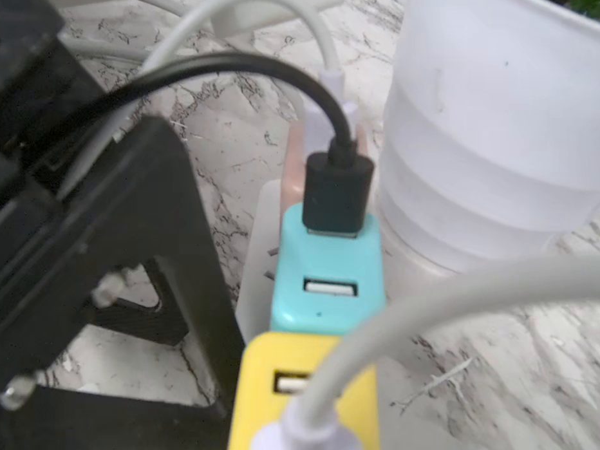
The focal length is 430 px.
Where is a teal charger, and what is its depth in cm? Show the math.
Pixel: (331, 272)
Endpoints: (278, 265), (383, 278)
Span in pixels = √((383 − 278)² + (278 − 265)²) = 106 px
Real span ≈ 2.5 cm
Depth = focal length × real span ÷ span in pixels = 430 × 2.5 ÷ 106 = 10.1 cm
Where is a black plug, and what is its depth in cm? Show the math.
Pixel: (340, 170)
Endpoints: (305, 181), (368, 193)
Span in pixels = √((368 − 305)² + (193 − 181)²) = 64 px
Real span ≈ 1.5 cm
Depth = focal length × real span ÷ span in pixels = 430 × 1.5 ÷ 64 = 10.1 cm
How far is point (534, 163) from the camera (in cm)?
15.5
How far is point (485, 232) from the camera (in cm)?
19.0
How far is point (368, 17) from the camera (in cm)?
39.7
